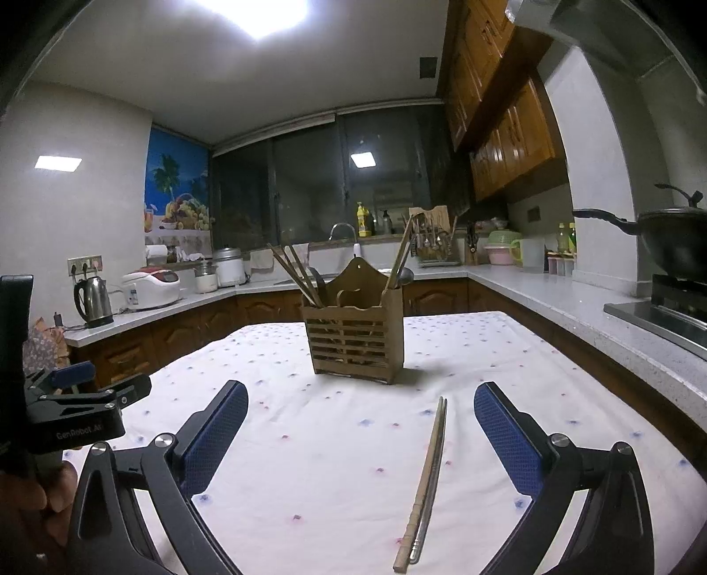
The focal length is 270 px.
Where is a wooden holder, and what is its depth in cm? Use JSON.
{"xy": [355, 338], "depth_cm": 39.2}
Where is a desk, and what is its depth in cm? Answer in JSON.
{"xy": [552, 389], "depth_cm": 27.6}
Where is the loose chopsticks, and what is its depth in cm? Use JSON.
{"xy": [426, 477], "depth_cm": 19.3}
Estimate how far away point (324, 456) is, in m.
0.236
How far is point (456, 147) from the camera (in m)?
1.707
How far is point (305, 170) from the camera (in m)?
2.116
